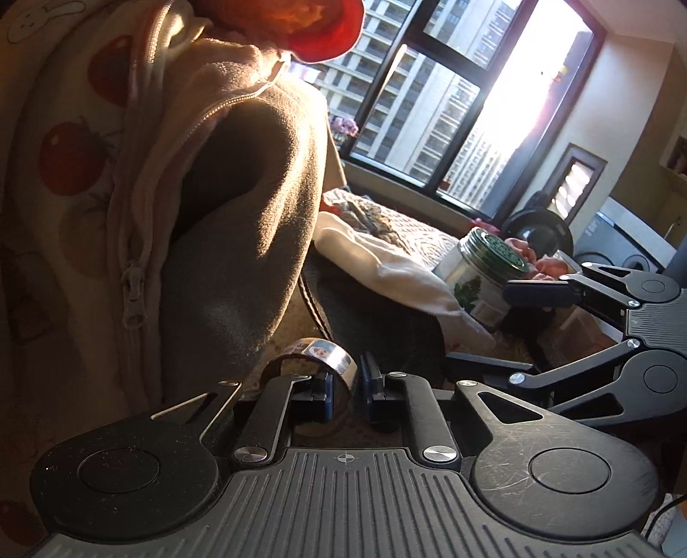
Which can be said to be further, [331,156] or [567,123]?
[567,123]

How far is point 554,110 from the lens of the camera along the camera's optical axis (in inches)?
69.76

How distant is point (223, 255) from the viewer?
0.095 metres

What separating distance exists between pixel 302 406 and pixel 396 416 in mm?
30

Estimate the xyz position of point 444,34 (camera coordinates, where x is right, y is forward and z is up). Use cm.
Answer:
(63.1, 153.8, 158.6)

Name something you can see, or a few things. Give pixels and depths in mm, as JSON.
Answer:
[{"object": "zipper", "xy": [133, 286], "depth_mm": 67}]

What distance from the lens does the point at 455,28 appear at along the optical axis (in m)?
1.505

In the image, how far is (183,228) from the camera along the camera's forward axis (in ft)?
0.294

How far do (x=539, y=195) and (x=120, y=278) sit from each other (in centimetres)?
238.8

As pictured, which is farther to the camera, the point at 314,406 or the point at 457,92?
the point at 457,92

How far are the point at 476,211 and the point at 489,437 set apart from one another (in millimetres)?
2511

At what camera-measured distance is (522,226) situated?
158.9 cm

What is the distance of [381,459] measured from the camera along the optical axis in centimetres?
5.8

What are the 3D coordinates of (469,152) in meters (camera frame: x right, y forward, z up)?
(0.891, 2.067, 0.929)

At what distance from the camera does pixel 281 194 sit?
0.098 m

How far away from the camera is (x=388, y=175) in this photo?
6.890 feet

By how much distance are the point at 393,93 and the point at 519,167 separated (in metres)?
1.112

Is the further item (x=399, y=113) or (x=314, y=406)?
(x=399, y=113)
